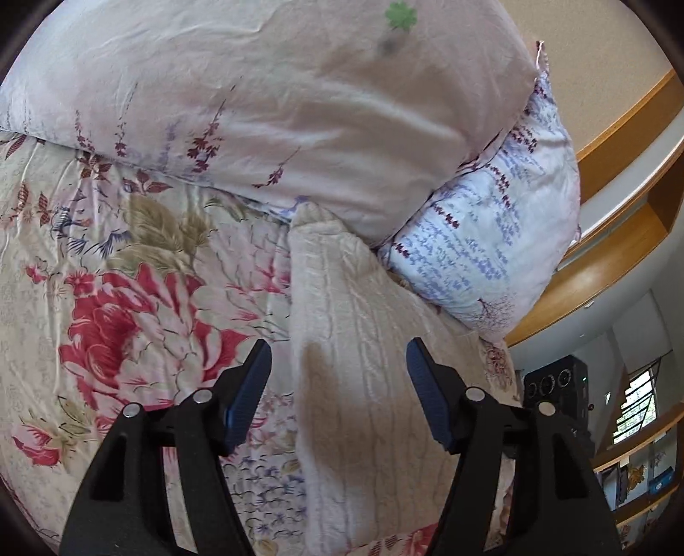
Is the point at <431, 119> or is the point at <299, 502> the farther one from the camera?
point at <431, 119>

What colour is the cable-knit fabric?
Cream

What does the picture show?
A gripper's two fingers reach over a floral bedspread with a cream cable-knit item and two pillows on it, with wooden shelving and a black speaker-like box in the background.

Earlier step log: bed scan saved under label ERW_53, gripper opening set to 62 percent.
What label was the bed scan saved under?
The bed scan was saved under the label ERW_53.

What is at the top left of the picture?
It is a large pale pillow with small printed plant sprigs.

